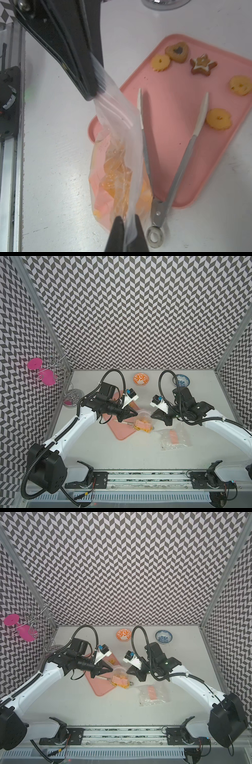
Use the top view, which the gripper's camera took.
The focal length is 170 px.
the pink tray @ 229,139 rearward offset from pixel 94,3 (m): 0.20
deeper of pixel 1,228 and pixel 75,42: pixel 1,228
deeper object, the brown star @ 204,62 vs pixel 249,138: brown star @ 204,62
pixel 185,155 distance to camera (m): 0.29
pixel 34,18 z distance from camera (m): 0.11
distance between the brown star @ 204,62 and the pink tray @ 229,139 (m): 0.15
